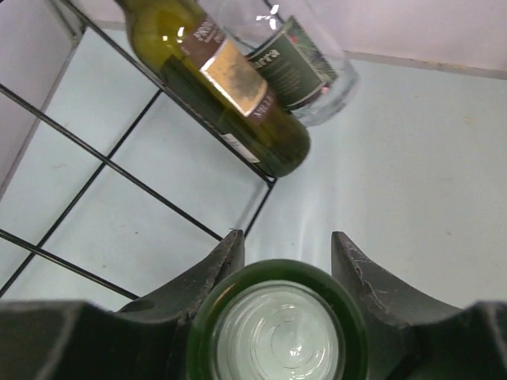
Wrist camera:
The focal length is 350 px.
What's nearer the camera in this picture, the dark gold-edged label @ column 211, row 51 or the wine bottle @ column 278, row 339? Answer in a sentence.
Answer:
Of the dark gold-edged label @ column 211, row 51 and the wine bottle @ column 278, row 339, the one in front from the camera's view is the wine bottle.
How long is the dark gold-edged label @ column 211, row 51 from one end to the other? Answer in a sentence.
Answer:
The physical length of the dark gold-edged label @ column 211, row 51 comes to roughly 9.4 cm.
